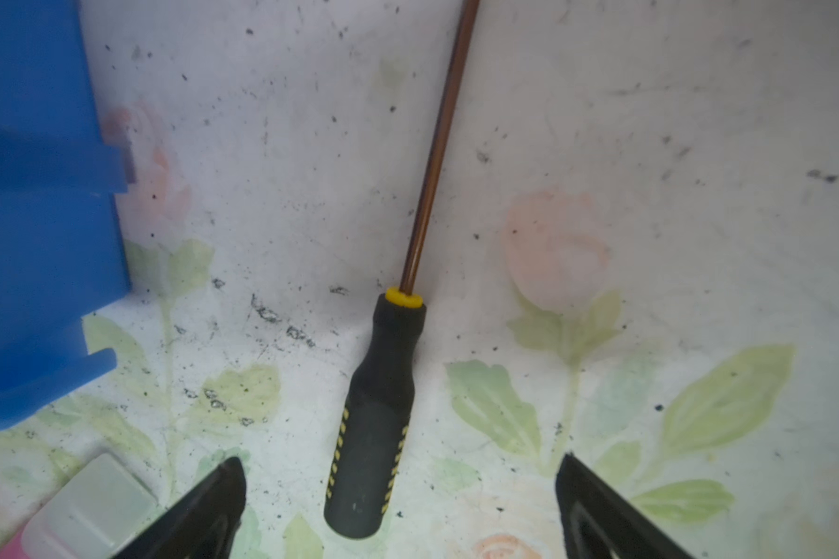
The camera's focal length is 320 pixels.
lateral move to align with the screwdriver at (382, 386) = left: 8 mm
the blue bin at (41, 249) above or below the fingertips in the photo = above
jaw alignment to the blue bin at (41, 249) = left: 117 mm and up: 52 mm
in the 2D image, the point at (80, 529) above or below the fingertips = below
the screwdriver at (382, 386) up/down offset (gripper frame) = up: 7 mm
